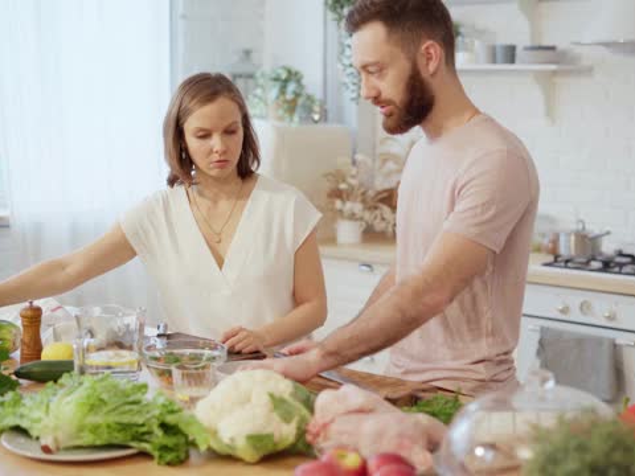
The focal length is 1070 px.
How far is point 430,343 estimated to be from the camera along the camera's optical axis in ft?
8.06

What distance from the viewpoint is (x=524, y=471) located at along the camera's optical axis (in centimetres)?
140

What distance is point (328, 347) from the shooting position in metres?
2.06

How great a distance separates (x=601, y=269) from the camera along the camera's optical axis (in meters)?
4.03

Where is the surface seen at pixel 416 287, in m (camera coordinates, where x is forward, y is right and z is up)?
(2.17, 0.20, -0.10)

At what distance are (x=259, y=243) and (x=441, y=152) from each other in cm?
62

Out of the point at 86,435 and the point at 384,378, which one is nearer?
the point at 86,435

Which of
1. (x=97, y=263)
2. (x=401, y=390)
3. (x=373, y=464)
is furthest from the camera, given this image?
(x=97, y=263)

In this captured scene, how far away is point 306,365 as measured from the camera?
6.65ft

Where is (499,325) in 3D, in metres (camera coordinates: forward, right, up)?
(2.41, 0.41, -0.20)

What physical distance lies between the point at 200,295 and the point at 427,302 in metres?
0.86

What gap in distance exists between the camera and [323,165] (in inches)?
195

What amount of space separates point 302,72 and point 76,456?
3799 mm

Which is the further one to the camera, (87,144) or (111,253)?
(87,144)

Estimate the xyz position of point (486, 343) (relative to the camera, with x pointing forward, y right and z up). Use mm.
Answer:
(2406, 379, -236)

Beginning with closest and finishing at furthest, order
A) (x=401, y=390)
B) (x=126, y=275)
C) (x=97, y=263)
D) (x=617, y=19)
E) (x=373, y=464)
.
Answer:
(x=373, y=464) < (x=401, y=390) < (x=97, y=263) < (x=617, y=19) < (x=126, y=275)

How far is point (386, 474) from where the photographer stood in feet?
4.97

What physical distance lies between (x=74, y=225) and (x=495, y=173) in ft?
9.18

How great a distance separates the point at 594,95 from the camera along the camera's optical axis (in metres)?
4.52

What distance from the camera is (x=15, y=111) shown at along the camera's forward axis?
4383mm

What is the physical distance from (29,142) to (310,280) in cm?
201

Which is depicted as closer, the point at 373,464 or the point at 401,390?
the point at 373,464

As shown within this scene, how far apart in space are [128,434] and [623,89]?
3.24 m
